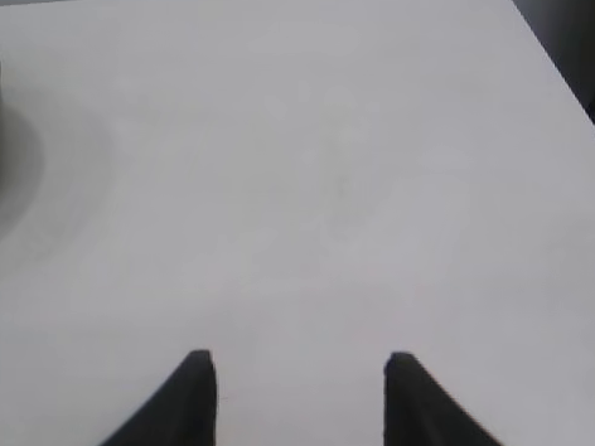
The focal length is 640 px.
What's the range from the camera to the point at (209, 63)?
Options: 115 centimeters | 54 centimeters | 25 centimeters
54 centimeters
For this image, is the point at (579, 214) less than 100 centimeters away from the camera?
Options: Yes | No
Yes
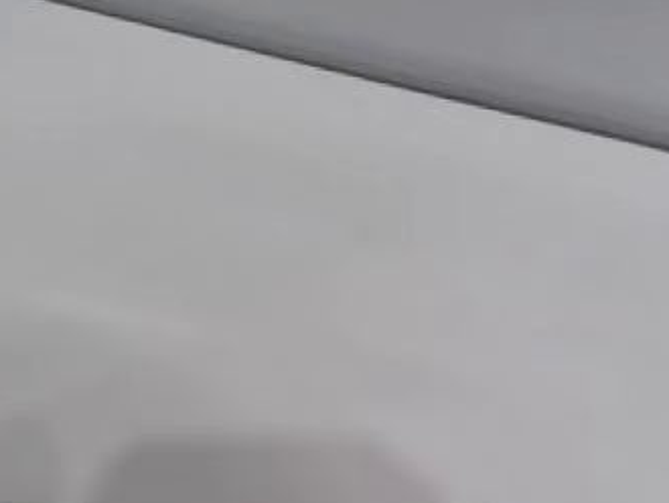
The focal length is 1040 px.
What's the range from the camera to the point at (230, 360)?
Options: 16 centimeters | 29 centimeters
29 centimeters
For this image, is the point at (615, 374) less than 10 centimeters away from the camera?
Options: No | Yes
No
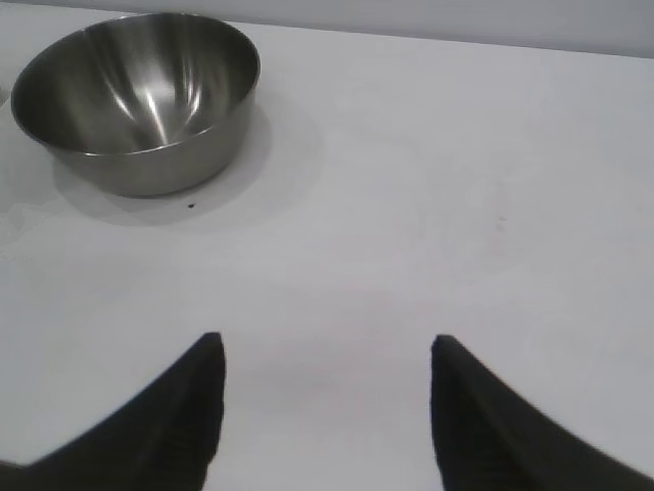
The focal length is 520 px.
What's the range from the camera to the point at (455, 450)?
Options: 19 centimeters | 10 centimeters
10 centimeters
For this image, is the point at (152, 231) less than 28 centimeters away from the camera?
Options: Yes | No
No
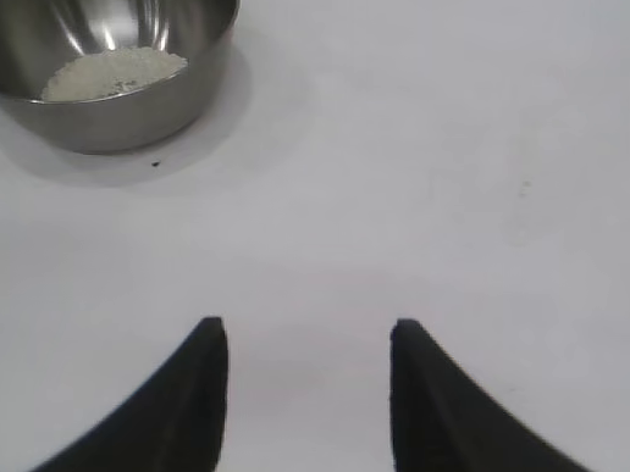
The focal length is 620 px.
What's the range from the camera to the point at (596, 336)?
Options: 65 centimeters | 36 centimeters
36 centimeters
For this image, is the point at (39, 242) less than 62 centimeters away from the camera?
Options: No | Yes
Yes
